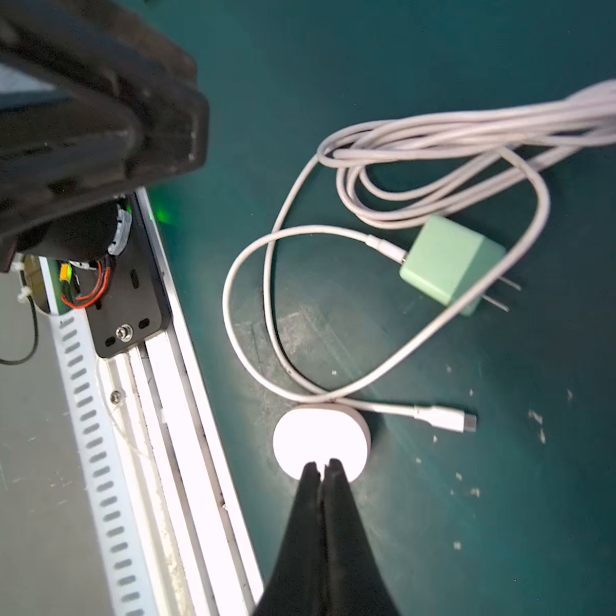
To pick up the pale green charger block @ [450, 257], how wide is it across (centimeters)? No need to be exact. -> That'd be about 4 cm.
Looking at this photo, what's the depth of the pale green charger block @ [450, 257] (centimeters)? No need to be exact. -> 20 cm.
